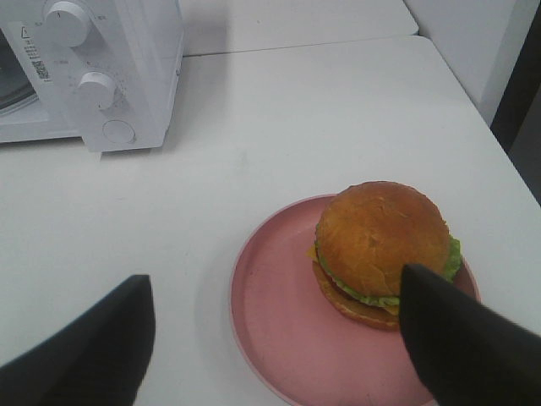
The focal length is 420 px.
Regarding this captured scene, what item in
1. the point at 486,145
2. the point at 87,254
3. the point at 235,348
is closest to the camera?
the point at 235,348

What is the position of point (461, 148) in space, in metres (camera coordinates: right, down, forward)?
(0.224, -0.046, 0.500)

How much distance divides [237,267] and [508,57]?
38.7 cm

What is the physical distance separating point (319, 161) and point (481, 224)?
183 millimetres

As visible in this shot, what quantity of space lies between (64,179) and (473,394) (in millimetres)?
513

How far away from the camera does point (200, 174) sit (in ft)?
1.636

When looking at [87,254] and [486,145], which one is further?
[486,145]

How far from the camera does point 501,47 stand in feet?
1.582

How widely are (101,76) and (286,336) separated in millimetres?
319

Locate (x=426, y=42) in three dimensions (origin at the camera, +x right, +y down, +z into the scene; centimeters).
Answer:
(24.8, -23.0, 67.6)

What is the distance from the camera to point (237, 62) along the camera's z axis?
672 mm

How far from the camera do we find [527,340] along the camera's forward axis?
0.260ft

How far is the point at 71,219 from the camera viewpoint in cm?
46.2

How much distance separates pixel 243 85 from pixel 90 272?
0.346 meters

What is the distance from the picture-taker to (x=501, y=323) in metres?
0.085

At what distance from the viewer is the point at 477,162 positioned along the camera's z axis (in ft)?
1.579

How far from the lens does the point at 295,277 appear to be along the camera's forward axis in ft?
1.254

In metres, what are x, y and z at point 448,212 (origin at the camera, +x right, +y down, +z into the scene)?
(0.182, 0.026, 0.434)

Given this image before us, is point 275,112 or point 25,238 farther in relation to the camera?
point 275,112

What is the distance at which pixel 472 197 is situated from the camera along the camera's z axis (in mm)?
446

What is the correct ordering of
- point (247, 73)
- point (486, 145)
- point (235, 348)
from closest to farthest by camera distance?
1. point (235, 348)
2. point (486, 145)
3. point (247, 73)

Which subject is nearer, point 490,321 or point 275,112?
point 490,321
